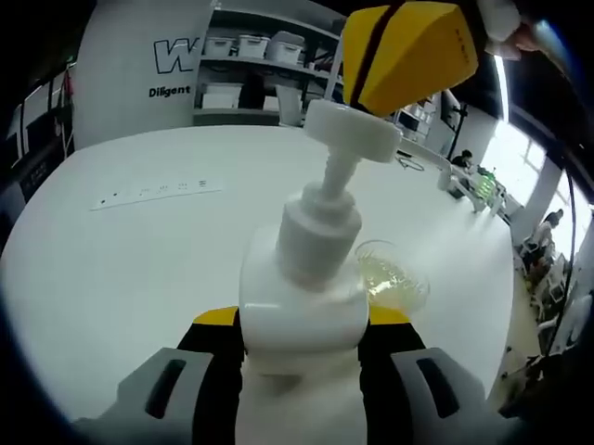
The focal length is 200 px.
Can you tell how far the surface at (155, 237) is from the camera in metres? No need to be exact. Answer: around 0.23 meters
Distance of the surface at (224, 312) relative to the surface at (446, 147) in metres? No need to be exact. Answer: around 2.08 meters
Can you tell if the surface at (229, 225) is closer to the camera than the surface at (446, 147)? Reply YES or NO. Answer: YES
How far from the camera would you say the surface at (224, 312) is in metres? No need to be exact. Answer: around 0.09 meters
